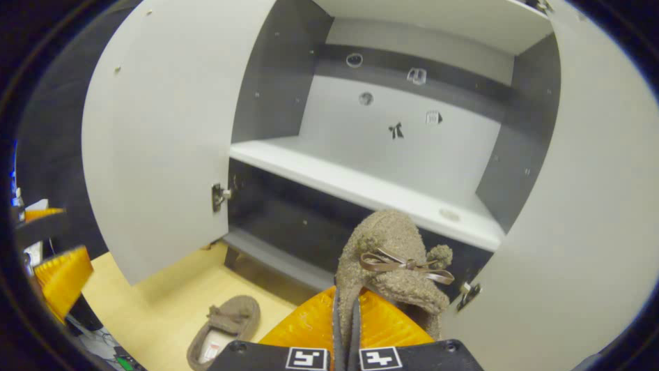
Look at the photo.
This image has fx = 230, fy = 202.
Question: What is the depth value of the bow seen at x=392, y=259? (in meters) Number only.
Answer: 0.142

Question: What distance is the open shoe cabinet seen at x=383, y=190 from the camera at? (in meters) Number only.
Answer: 0.339

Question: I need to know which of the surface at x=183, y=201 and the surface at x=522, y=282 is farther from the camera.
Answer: surface at x=183, y=201

